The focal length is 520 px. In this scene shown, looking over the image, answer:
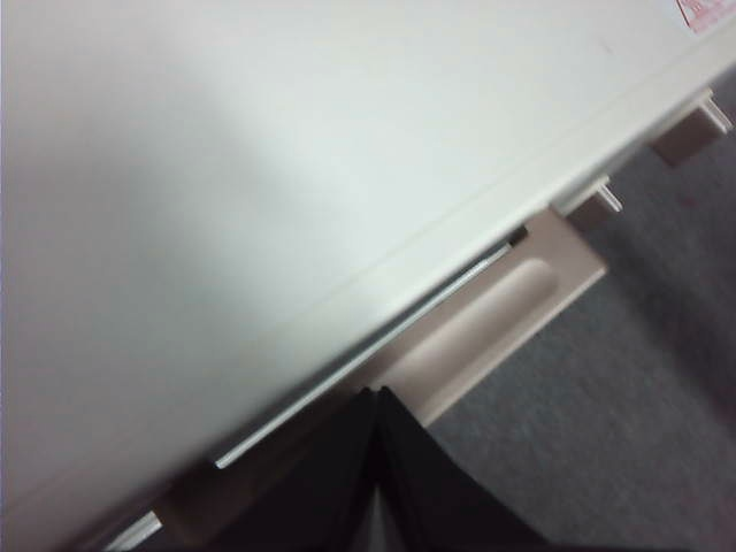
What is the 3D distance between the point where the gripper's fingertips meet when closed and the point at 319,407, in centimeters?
1.5

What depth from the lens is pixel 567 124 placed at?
0.453 ft

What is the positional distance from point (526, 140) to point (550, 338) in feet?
0.824

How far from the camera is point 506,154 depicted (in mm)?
132

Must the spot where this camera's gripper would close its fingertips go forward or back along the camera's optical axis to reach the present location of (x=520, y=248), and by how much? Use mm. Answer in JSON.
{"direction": "forward", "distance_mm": 28}

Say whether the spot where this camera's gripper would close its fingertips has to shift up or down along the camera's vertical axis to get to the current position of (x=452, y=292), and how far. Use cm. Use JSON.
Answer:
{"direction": "up", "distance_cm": 2.5}

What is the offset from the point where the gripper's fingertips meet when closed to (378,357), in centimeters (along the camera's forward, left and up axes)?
(0.9, 0.0, 0.9)

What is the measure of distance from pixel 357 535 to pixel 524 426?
10.45 inches

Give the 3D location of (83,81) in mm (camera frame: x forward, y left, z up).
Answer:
(119, 66, 44)

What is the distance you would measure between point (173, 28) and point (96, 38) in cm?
1.8

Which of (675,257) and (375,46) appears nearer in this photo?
(375,46)

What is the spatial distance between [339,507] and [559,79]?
121 mm

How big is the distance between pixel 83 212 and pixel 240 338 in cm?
4.3

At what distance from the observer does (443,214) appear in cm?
12.4

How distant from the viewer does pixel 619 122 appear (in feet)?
0.463

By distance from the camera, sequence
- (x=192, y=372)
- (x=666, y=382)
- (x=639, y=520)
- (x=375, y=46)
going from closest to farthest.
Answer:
1. (x=192, y=372)
2. (x=375, y=46)
3. (x=639, y=520)
4. (x=666, y=382)

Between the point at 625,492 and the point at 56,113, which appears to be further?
the point at 625,492

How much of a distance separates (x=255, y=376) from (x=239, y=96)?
2.57 inches

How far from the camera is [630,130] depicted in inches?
5.55

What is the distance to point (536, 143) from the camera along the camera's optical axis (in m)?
0.135

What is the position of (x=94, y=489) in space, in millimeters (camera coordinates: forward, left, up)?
(97, 52, -39)

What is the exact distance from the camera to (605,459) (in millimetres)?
337

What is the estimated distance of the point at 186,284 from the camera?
111 millimetres

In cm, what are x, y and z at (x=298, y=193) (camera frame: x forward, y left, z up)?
(12.0, 1.8, 1.9)

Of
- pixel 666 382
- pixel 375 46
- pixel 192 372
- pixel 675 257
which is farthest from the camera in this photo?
pixel 675 257

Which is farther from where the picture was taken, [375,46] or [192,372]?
[375,46]

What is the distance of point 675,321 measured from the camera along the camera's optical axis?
0.384 m
